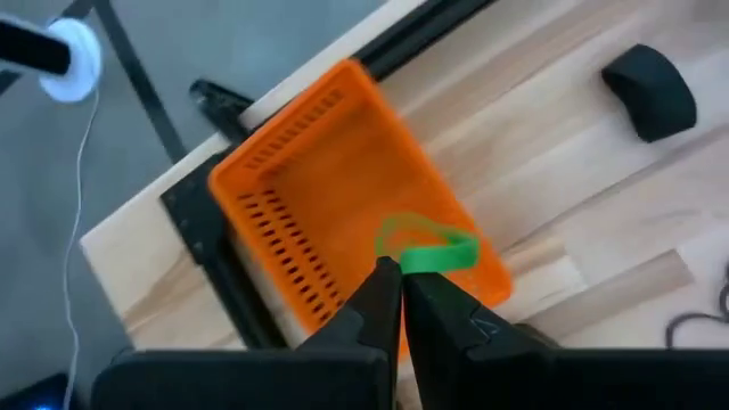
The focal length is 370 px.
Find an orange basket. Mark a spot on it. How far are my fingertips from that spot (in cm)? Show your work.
Where the fingertips would meet: at (402, 273), depth ≈ 11.0 cm
Orange basket: at (308, 181), depth ≈ 26.3 cm
Ahead = object depth − fingertip depth = 26.3 − 11.0 = 15.3 cm
Right of the fingertips ≈ -5.2 cm
Down from the fingertips ≈ -3.8 cm
Total distance = √(ahead² + right² + down²) = √(15.3² + (-5.2)² + (-3.8)²) = 16.6 cm
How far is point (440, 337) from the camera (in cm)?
6.8
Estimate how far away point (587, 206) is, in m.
0.225
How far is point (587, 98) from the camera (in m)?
0.221
